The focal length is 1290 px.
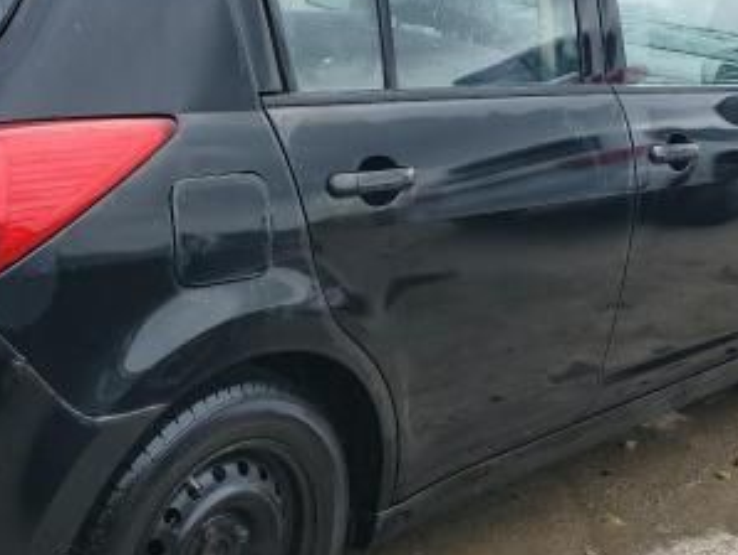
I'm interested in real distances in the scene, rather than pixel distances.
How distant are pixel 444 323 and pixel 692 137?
101cm

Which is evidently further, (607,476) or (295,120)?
(607,476)

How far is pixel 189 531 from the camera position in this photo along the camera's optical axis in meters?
2.32

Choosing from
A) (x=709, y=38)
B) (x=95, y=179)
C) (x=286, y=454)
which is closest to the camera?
(x=95, y=179)

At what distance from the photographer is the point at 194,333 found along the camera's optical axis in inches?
83.9

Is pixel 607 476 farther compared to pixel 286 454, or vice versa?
pixel 607 476

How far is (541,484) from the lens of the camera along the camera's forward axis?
374 cm

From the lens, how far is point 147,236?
6.76ft

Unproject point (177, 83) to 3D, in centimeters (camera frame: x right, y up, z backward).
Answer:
(-32, 33, -215)

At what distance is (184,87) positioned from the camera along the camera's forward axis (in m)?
2.16

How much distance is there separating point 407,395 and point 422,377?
0.16 feet

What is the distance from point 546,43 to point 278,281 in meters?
1.05

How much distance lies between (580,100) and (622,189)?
24 cm

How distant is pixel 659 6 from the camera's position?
3.40m

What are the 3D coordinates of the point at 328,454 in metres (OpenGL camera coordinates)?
(-0.08, -0.35, -2.54)

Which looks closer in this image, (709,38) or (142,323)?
(142,323)

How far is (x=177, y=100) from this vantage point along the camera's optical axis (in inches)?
84.4

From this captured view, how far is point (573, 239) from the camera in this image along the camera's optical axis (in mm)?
2954

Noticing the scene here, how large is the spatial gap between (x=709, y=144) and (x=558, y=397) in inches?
30.5

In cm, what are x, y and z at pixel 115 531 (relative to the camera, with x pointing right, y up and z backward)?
(-43, -43, -215)

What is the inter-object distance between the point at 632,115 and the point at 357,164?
0.98m

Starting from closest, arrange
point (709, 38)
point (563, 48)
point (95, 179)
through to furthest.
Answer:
point (95, 179), point (563, 48), point (709, 38)

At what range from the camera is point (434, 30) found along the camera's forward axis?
2719mm
